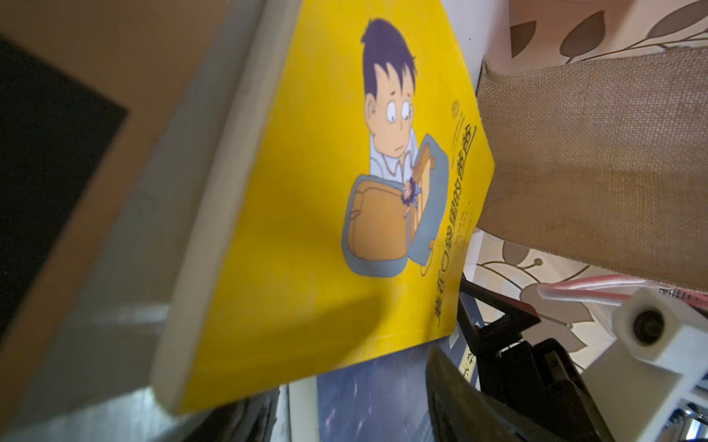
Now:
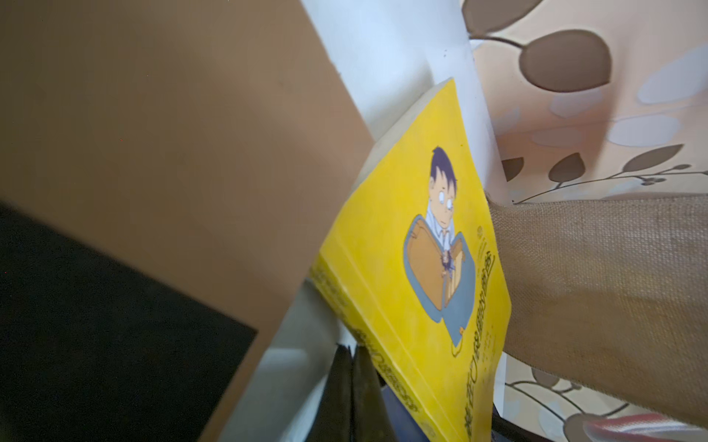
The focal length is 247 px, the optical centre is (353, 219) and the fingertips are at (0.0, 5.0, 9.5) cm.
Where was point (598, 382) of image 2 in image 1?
[561, 249]
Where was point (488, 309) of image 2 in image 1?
[464, 188]
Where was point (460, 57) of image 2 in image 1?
out of view
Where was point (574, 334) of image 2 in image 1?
[549, 209]
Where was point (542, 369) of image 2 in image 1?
[513, 241]
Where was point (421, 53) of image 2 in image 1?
out of view
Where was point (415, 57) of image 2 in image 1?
out of view
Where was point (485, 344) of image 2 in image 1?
[459, 226]
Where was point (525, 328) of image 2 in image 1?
[503, 207]
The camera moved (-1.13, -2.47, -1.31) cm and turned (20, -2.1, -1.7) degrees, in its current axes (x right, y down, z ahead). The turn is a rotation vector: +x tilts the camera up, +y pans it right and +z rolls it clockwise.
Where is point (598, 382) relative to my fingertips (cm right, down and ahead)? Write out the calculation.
In image 1: (561, 249)
Lens distortion: small, but non-square pixels can throw off triangulation
Depth by eye ~ 21.9 cm
Right of the camera ~ 21.8 cm
Down from the camera ~ 13.6 cm
Offset = (right, down, depth) - fingertips = (21.8, 13.6, 21.9) - (0.0, 5.0, 9.5) = (21.8, 8.6, 12.4) cm
Between the fingers? no
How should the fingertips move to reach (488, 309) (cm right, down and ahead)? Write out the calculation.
In image 1: (464, 188)
Lens distortion: small, but non-square pixels can throw off triangulation
Depth by eye ~ 19.1 cm
Right of the camera ~ 10.5 cm
Down from the camera ~ 6.5 cm
Offset = (right, down, depth) - fingertips = (10.5, 6.5, 19.1) - (0.0, 5.0, 9.5) = (10.5, 1.5, 9.6) cm
Between the fingers? no
